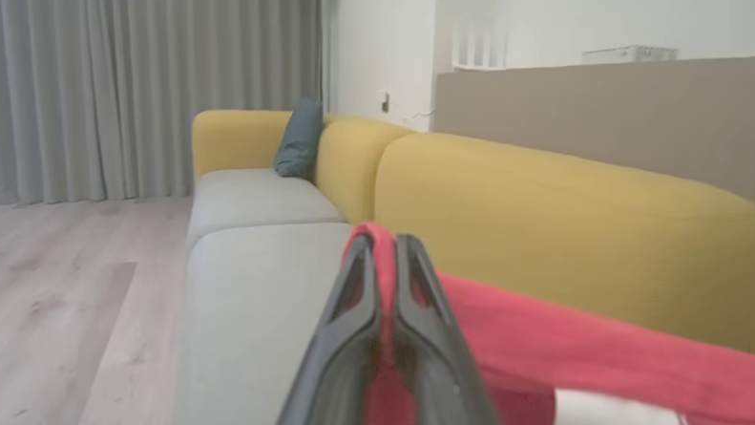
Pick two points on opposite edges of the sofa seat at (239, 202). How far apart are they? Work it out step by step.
Real span: about 56.0 cm
Edge pixels: (192, 211), (318, 189)
Span in the image = sqrt((318 - 192)^2 + (211 - 189)^2) = 128 px
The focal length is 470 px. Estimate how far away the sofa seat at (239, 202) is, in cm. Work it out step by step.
Depth = focal length * real span / span in the image = 470 * 56.0 / 128 = 205.6 cm
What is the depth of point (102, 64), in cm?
315.6
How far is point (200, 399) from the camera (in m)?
0.70
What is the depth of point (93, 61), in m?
3.13
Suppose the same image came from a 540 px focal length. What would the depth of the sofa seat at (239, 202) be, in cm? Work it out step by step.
Depth = focal length * real span / span in the image = 540 * 56.0 / 128 = 236.2 cm
